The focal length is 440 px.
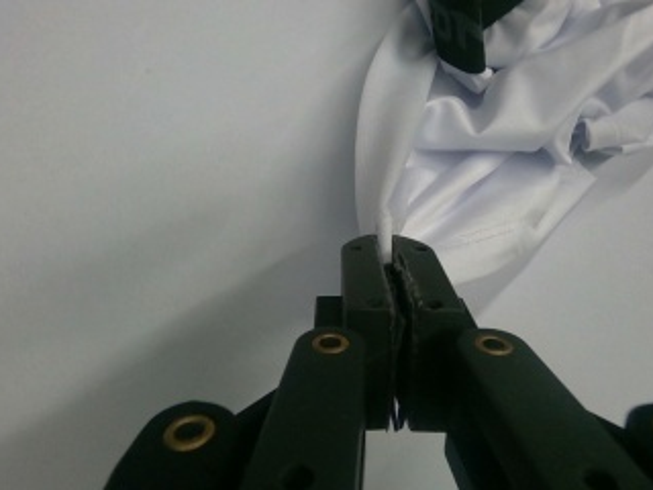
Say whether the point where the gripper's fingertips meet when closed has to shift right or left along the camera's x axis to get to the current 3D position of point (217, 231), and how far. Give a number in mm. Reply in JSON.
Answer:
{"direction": "left", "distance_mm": 52}

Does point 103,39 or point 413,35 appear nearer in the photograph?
point 103,39

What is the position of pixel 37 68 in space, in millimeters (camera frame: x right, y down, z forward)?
(-106, -65, 166)

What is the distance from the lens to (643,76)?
0.720ft

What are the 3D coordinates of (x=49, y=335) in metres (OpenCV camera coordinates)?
(-0.077, 0.025, 0.125)

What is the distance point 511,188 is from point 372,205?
74 millimetres

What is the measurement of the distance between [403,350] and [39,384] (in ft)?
0.323

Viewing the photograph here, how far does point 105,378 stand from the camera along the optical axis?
0.124 metres

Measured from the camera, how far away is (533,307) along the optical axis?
0.572 ft

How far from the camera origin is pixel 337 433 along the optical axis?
2.14 inches

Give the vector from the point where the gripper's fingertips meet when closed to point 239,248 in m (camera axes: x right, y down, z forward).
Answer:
(-0.044, -0.006, 0.040)

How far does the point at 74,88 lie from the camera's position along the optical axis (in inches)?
6.52

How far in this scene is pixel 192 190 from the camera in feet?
0.520

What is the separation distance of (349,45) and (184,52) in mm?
80

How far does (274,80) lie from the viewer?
0.195 meters

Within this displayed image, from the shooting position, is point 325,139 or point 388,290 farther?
point 325,139

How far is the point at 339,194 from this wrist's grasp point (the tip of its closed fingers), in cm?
6.8

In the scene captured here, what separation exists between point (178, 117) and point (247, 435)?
0.141 metres

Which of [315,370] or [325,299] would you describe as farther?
[325,299]

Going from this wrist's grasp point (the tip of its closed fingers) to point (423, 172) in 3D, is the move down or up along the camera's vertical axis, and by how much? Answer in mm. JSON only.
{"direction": "up", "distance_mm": 37}

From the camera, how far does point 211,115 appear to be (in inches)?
6.94

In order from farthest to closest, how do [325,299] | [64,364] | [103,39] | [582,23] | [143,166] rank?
[582,23]
[103,39]
[143,166]
[64,364]
[325,299]

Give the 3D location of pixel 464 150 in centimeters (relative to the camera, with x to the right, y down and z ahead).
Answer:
(5.9, -4.0, 18.6)

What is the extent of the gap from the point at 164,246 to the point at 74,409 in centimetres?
5.3

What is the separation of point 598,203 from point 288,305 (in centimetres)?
16.9

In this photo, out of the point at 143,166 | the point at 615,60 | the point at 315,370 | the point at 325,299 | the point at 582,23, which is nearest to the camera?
the point at 315,370

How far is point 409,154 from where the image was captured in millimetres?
180
